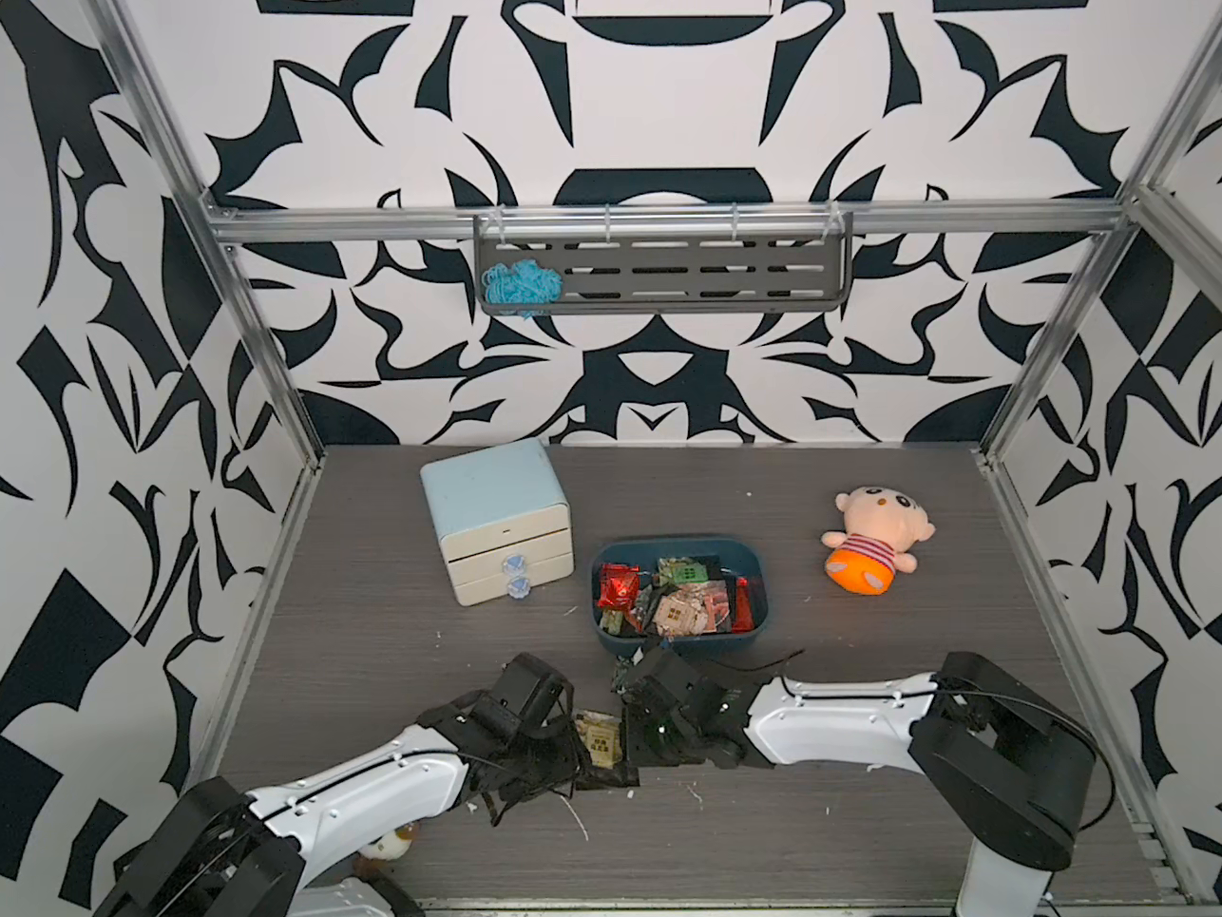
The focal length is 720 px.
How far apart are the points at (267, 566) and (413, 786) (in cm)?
71.0
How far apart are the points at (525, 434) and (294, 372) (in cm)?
37.8
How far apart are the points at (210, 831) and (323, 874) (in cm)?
8.0
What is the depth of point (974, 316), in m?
1.081
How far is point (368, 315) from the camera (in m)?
1.065
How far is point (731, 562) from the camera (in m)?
1.030
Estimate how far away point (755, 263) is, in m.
0.955
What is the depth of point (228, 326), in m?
1.039
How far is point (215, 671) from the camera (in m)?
1.017
